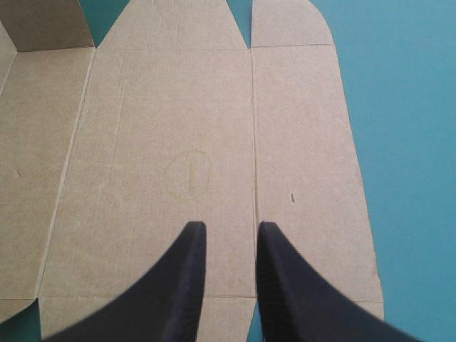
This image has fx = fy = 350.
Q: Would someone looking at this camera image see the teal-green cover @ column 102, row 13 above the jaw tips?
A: yes
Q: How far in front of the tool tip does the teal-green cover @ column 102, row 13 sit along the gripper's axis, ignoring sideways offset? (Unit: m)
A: 0.382 meters
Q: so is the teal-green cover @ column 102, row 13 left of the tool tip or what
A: yes
